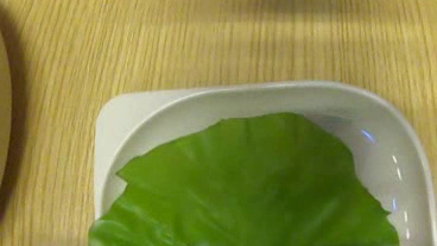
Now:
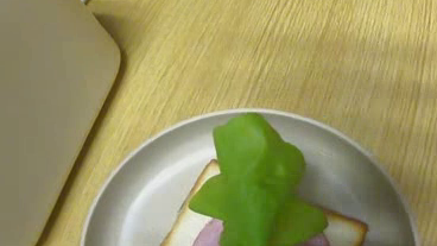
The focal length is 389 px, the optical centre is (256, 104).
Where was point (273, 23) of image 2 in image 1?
out of view
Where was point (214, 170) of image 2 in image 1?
out of view
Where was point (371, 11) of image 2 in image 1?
out of view
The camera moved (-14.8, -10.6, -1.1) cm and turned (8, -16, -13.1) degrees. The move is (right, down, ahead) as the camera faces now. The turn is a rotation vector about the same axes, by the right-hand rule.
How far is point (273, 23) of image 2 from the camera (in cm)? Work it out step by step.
Match in image 1: out of view, so can't triangulate
Depth ≈ 31.6 cm
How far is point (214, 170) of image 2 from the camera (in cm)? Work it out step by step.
Match in image 1: out of view, so can't triangulate
Depth ≈ 23.1 cm
